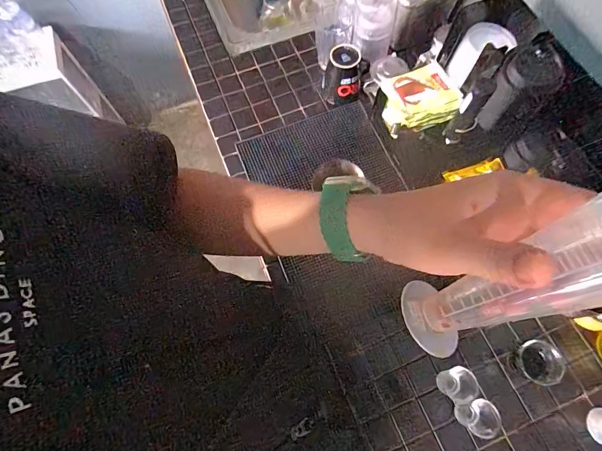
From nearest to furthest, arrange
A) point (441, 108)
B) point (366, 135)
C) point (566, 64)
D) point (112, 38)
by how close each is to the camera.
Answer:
point (566, 64)
point (441, 108)
point (366, 135)
point (112, 38)

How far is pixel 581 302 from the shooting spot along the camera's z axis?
0.168m

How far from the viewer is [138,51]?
1.502 m

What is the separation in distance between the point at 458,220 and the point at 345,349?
453 millimetres

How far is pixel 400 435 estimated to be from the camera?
54.9 cm

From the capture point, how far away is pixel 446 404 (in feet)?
1.844

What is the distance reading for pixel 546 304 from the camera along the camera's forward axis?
17.9 centimetres

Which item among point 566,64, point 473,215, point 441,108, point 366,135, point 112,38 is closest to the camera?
point 473,215

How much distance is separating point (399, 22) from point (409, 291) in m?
0.727

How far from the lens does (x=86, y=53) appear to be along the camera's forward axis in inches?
57.31

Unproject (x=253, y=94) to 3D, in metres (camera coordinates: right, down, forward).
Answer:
(-0.109, -0.304, 0.803)

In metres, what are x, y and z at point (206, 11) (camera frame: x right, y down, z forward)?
(-0.240, -0.540, 0.876)

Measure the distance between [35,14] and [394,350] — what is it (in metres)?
1.656

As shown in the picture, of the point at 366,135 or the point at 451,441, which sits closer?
the point at 451,441

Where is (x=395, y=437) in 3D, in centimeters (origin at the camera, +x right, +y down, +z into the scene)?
(15.0, 33.5, 54.9)

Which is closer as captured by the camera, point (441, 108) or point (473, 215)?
point (473, 215)

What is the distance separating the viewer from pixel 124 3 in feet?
4.296

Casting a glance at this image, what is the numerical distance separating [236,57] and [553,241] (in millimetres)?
850

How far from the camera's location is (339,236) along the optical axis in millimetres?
256

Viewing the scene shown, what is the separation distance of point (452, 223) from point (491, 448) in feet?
1.731

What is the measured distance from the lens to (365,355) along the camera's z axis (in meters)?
0.595

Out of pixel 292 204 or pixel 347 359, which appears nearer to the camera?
pixel 292 204

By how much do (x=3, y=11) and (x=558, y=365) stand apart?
68.30 inches
